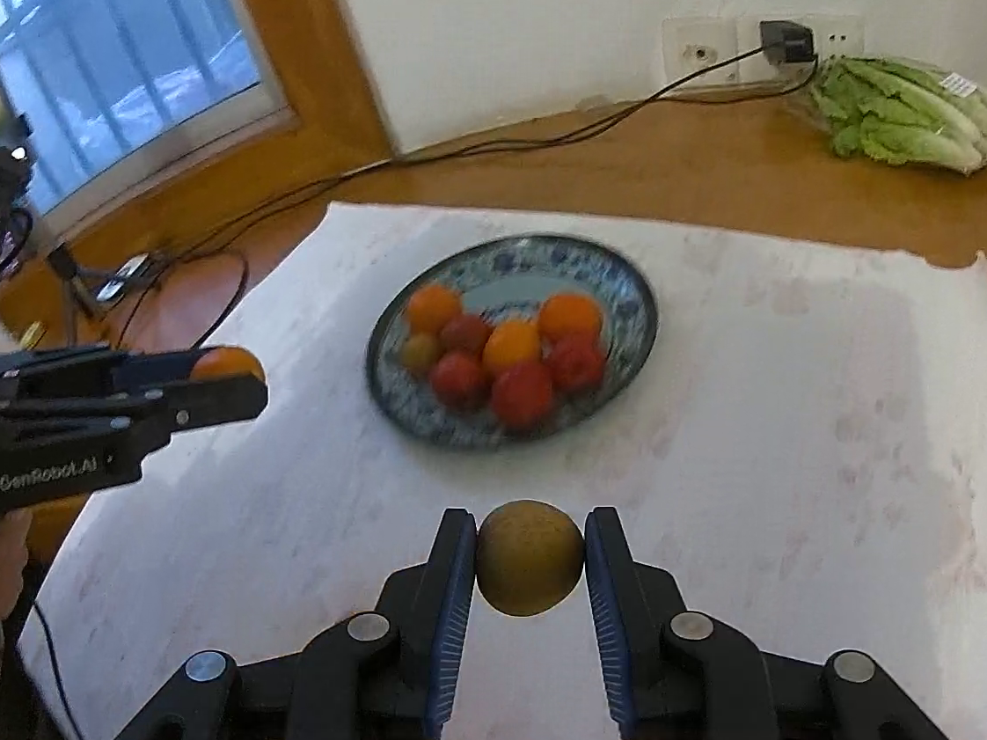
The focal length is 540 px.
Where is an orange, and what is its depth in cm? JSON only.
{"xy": [515, 340], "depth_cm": 28.6}
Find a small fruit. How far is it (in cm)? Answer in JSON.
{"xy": [524, 395], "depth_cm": 26.3}
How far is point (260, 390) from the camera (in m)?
0.19
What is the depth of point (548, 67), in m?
0.54
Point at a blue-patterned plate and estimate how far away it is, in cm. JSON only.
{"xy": [505, 276], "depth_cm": 36.3}
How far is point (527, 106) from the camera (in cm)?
56.8
